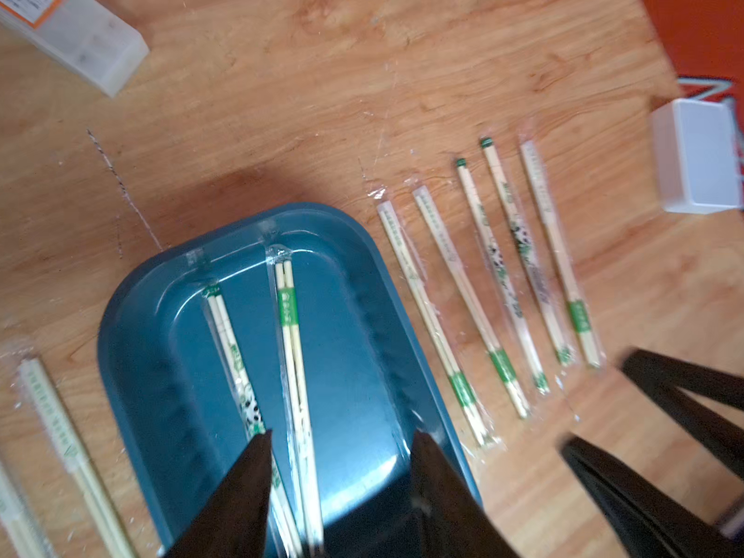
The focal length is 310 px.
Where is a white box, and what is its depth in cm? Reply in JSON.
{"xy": [692, 126], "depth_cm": 31.8}
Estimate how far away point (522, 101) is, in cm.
30.3
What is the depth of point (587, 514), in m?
0.277
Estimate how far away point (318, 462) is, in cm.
23.2
